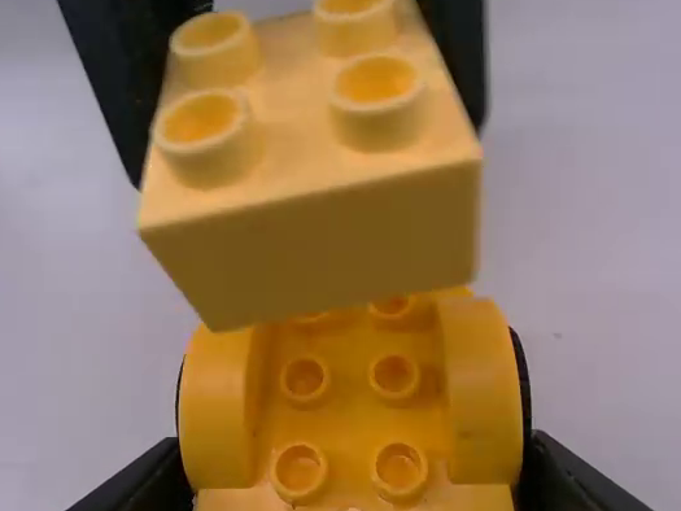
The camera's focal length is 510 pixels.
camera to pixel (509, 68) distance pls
Depth: 0.187m.

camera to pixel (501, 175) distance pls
Depth: 0.151m.

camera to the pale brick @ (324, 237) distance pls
Depth: 0.049m.

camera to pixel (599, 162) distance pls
Depth: 0.150m.

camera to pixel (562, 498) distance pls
Depth: 0.073m.

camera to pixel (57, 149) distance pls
Depth: 0.185m.

